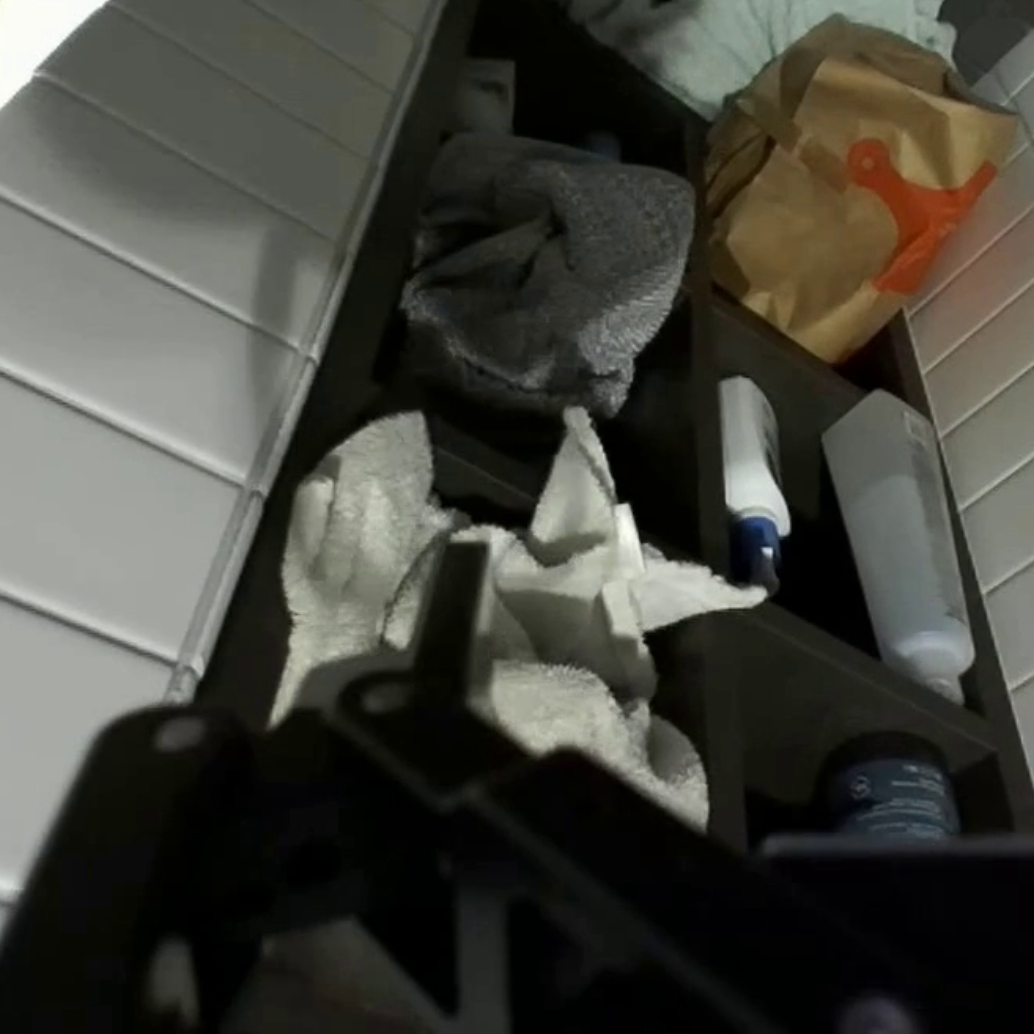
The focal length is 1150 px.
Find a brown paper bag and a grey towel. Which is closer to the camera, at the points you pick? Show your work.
Brown paper bag: at (860, 150), depth ≈ 75.7 cm
Grey towel: at (559, 228), depth ≈ 63.6 cm
Depths: 63.6 < 75.7
Answer: grey towel
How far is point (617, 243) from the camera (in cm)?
62.2
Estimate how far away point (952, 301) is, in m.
0.847
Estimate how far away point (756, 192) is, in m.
0.806
